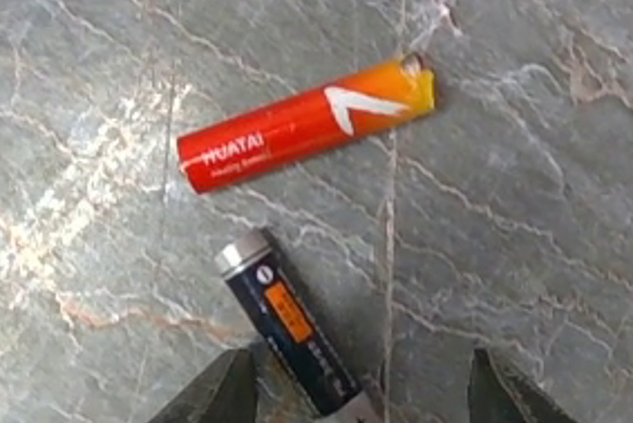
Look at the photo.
<question>Quick question, how long is the orange battery at (354, 106)? Tell me briefly.</question>
<answer>I'd put the orange battery at (354, 106) at 43 mm.</answer>
<question>What's the distance between the dark battery at (253, 267) and the orange battery at (354, 106)? Tell me briefly.</question>
<answer>Looks like 31 mm.</answer>
